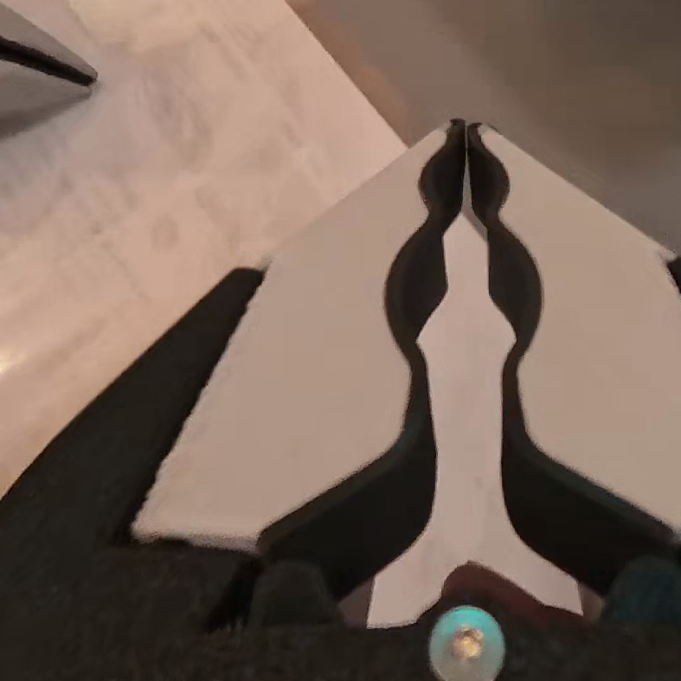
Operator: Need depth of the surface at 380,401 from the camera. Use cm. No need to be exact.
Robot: 8 centimeters
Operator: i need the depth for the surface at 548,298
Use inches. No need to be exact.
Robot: 3 inches
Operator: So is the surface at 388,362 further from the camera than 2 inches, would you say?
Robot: yes
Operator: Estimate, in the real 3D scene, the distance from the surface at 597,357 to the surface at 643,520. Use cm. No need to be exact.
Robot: 2 centimeters
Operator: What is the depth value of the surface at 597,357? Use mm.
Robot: 79 millimeters
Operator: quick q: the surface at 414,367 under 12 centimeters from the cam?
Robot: yes
